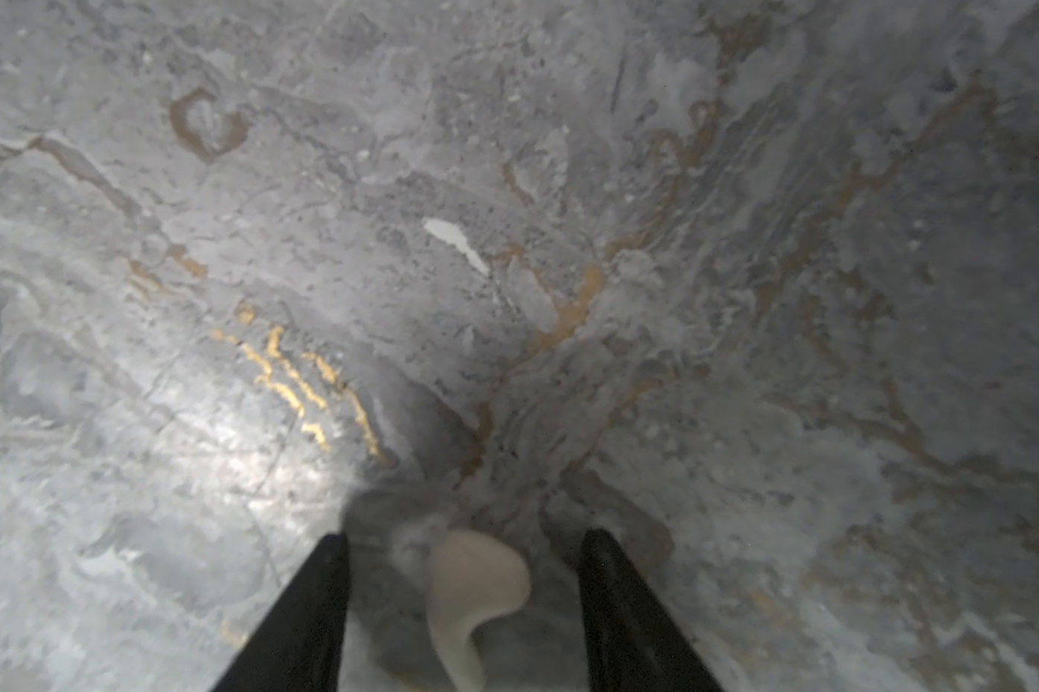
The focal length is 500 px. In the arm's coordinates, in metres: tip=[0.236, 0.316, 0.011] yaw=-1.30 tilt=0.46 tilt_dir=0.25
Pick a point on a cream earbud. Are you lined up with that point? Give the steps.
Cream earbud: at (470, 593)
Spot straight below the gripper: (470, 560)
Error right in the picture ~ 0.000 m
Error up in the picture ~ -0.006 m
Picture right, in the arm's axes = (cos(yaw), sin(yaw)) = (cos(-1.30), sin(-1.30)) = (0.267, -0.964)
Picture up, in the arm's axes = (-sin(yaw), cos(yaw)) = (0.964, 0.267)
Move = error right * picture right + error up * picture up = 0.000 * (0.267, -0.964) + (-0.006) * (0.964, 0.267) = (-0.006, -0.002) m
Target = tip + move = (0.236, 0.316) + (-0.006, -0.002) = (0.230, 0.314) m
Distance to move = sqrt((-0.006)**2 + (-0.002)**2) = 0.006 m
Lined up (within 0.02 m)? 0.006 < 0.02, so yes
